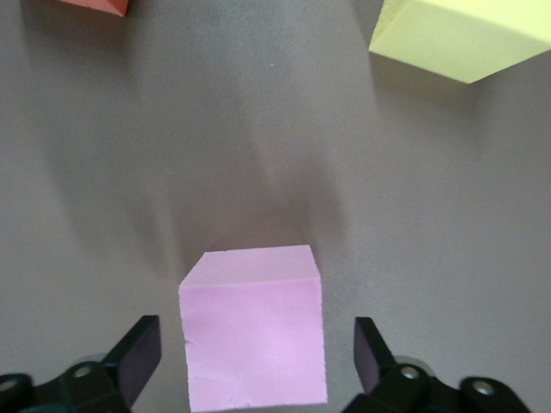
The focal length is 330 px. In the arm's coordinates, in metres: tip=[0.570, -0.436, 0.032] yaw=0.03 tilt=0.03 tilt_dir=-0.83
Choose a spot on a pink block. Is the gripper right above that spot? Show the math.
Pink block: at (254, 331)
Spot straight below the gripper: (257, 336)
Offset right in the picture ≈ 0.001 m
Offset up in the picture ≈ 0.017 m
Picture right, in the arm's axes = (cos(yaw), sin(yaw)) = (cos(0.03), sin(0.03)) = (1.000, 0.030)
Picture up, in the arm's axes = (-sin(yaw), cos(yaw)) = (-0.030, 1.000)
Move = offset right × picture right + offset up × picture up = 0.001 × (1.000, 0.030) + 0.017 × (-0.030, 1.000) = (0.000, 0.017) m
Target = tip + move = (0.570, -0.436) + (0.000, 0.017) = (0.570, -0.419) m
Length of the move = √(0.000² + 0.017²) = 0.017 m
Lined up (within 0.02 m)? 0.017 < 0.02, so yes
